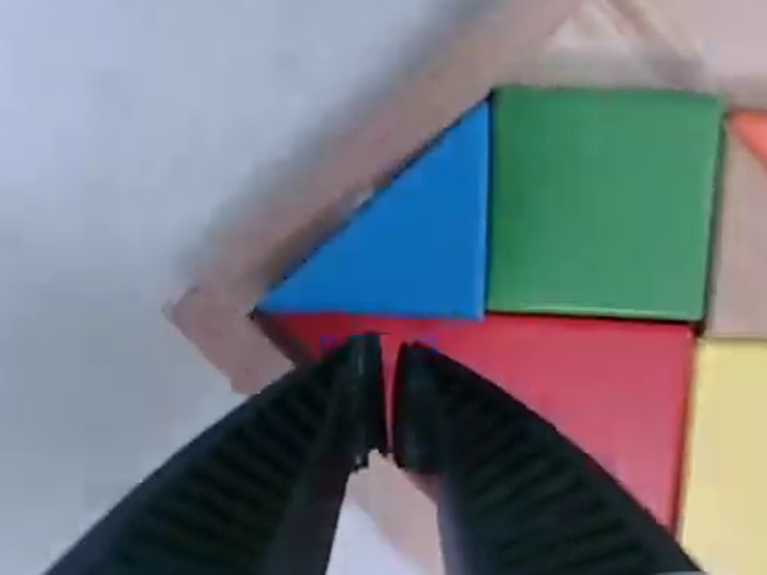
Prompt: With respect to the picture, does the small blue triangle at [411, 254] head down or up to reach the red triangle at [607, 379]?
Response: Down.

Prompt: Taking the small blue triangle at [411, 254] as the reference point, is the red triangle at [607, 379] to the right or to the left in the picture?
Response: Right.

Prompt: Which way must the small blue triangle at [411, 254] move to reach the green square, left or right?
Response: Right.

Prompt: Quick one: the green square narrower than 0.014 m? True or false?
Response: False.

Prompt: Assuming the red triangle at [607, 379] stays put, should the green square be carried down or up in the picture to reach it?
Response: Down.

